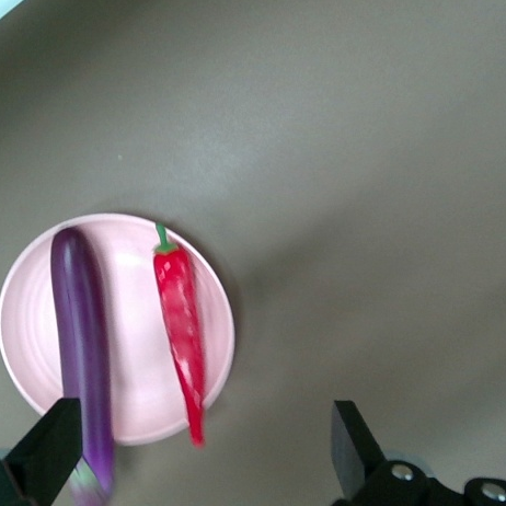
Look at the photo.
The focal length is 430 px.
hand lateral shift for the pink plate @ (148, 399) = Left: 6.9 cm
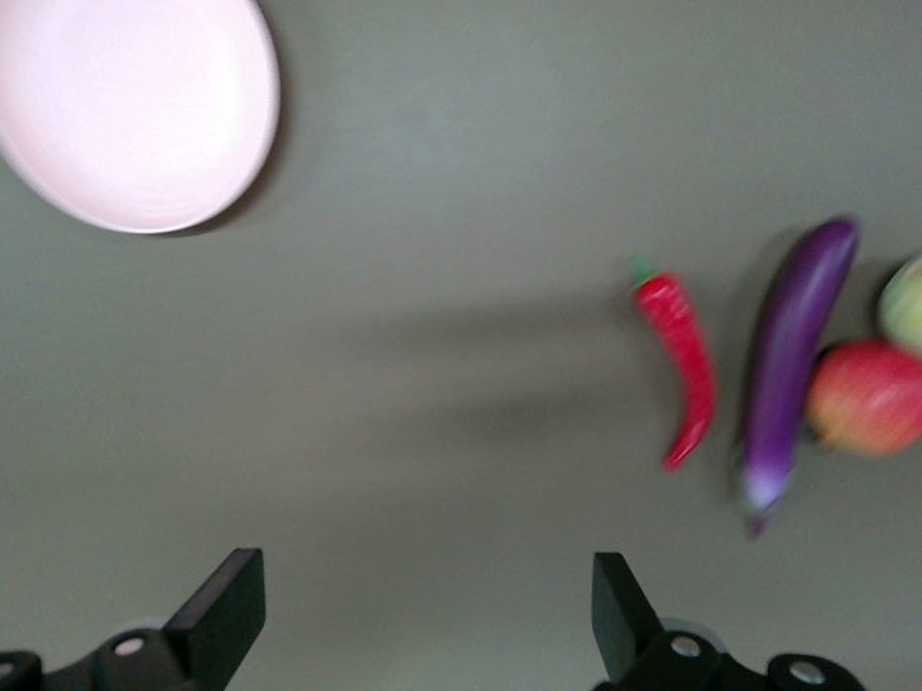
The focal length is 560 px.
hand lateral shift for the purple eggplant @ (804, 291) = Right: 24.1 cm
